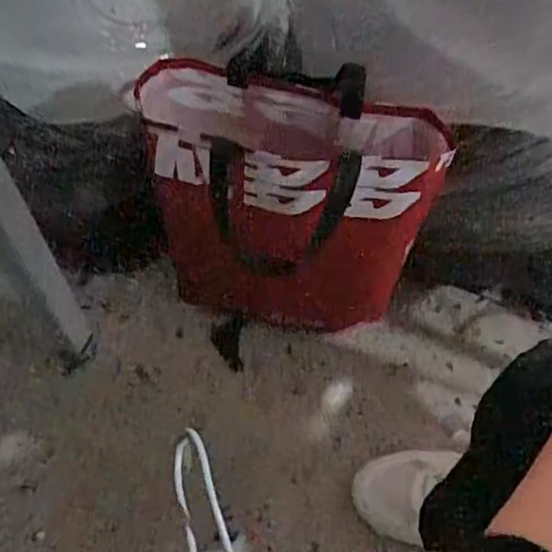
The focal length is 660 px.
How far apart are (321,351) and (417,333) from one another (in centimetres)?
13.6

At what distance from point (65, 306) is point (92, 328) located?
1.83 inches

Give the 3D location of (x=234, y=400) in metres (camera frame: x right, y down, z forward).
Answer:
(-0.053, 0.161, 0.850)

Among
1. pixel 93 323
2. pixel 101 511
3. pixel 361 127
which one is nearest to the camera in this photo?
pixel 361 127

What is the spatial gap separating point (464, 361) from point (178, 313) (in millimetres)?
391

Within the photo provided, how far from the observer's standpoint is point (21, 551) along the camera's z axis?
77.3cm

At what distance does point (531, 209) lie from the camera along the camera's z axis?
2.494 ft

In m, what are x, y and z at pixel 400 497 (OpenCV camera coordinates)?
(0.138, 0.245, 0.719)

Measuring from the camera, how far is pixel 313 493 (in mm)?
778

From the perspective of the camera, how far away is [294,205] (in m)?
0.707

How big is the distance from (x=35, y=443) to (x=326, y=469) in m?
0.370

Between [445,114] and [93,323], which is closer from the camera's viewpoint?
[445,114]

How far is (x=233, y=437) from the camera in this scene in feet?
2.704

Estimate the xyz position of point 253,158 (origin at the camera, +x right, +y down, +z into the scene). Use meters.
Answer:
(-0.022, -0.116, 0.653)

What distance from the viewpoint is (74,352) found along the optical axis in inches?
35.64

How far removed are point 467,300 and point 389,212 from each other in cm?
24.7

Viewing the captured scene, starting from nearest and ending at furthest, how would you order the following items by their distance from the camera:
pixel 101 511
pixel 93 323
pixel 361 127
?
pixel 361 127 → pixel 101 511 → pixel 93 323

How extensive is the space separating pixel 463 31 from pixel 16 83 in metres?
0.526

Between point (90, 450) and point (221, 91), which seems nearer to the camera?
point (221, 91)

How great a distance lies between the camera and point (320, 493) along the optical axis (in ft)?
2.550

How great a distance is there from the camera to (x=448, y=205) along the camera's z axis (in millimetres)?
772

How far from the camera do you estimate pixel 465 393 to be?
84.3 centimetres
